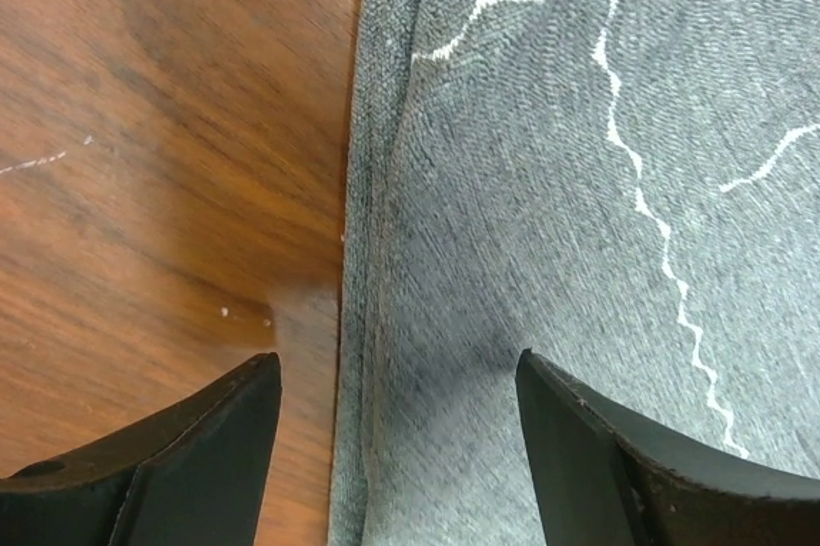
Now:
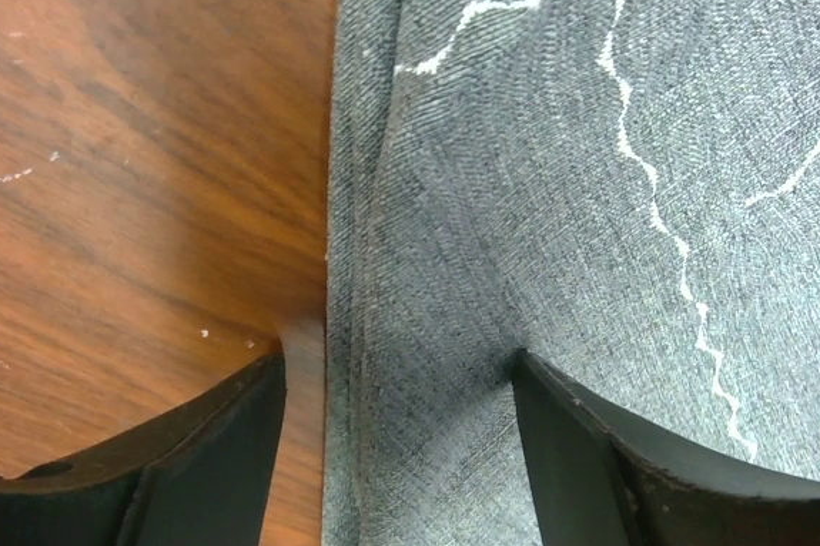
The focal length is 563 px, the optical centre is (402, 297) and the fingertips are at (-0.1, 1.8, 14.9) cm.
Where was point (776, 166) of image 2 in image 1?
[750, 154]
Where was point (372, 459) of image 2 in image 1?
[381, 431]
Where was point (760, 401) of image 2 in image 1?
[736, 372]
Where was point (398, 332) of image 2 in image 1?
[408, 305]
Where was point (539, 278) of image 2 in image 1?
[537, 259]
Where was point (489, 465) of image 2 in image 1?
[490, 442]
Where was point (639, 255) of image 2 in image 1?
[625, 236]
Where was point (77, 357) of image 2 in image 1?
[101, 335]
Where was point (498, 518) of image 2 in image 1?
[497, 490]
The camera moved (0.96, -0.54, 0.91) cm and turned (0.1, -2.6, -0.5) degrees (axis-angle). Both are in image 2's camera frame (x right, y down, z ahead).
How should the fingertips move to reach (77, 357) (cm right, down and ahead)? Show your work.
In image 1: (101, 335)
Lens distortion: small
Without the rotation = (101, 335) rotated by (-0.1, 2.6, 0.5) degrees = (133, 333)
Shift in x = 133 − 77 = 56 px
Pixels from centre = 133 − 402 = -269 px
Depth = (focal length × move right − pixels from centre × move ahead) ÷ shift = (563 × 0.96 − (-269) × 0.91) ÷ 56 = (540.48 − (-244.79)) ÷ 56 = 785.27 ÷ 56 = 14.0 cm
Right of the camera = (x − centre x) × depth ÷ focal length = (77 − 402) × 14.0 ÷ 563 = -8.1 cm
Down from the camera = (y − centre y) × depth ÷ focal length = (357 − 297) × 14.0 ÷ 563 = 1.5 cm
Offset = (right, down, depth) − fingertips = (-8.1, 1.5, 14.0) − (-0.1, 1.8, 14.9) = (-8.0, -0.3, -0.9) cm
Between the fingers? no
